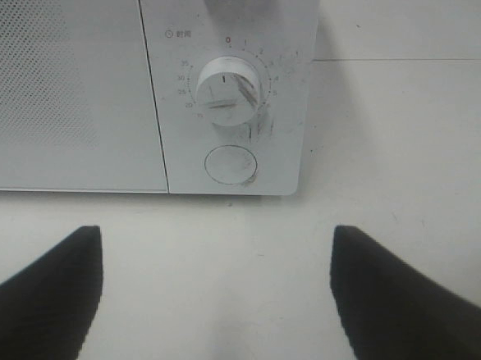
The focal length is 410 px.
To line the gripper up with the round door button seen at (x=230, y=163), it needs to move one centimetre to the right.
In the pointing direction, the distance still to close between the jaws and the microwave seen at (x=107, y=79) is fifteen centimetres.
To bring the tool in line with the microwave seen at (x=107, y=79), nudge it left.
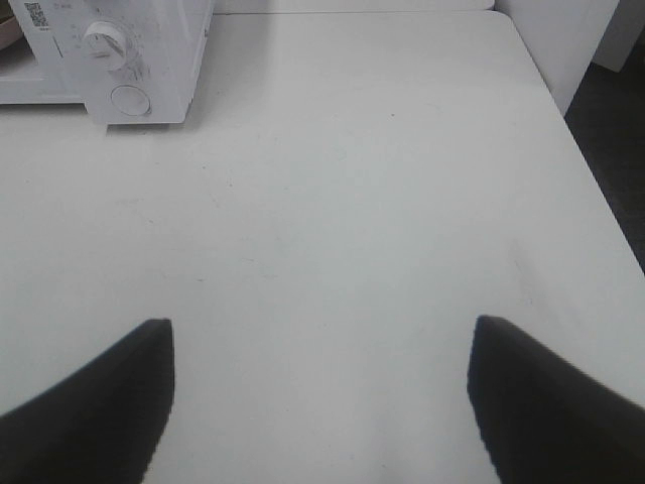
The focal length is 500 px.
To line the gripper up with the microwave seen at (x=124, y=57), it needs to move sixteen centimetres to the left.
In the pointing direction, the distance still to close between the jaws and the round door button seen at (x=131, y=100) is forty-one centimetres.
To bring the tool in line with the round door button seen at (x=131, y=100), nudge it left.
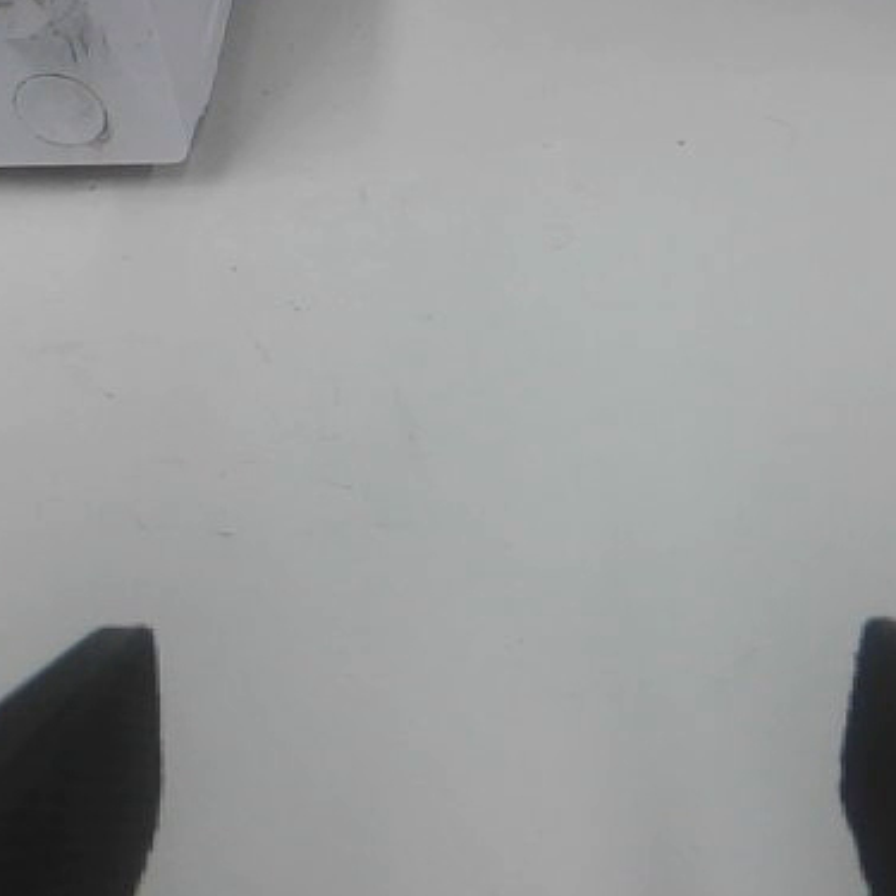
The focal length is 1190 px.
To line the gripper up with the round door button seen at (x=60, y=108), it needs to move seventeen centimetres to the left.
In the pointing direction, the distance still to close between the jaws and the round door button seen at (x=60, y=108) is forty-one centimetres.
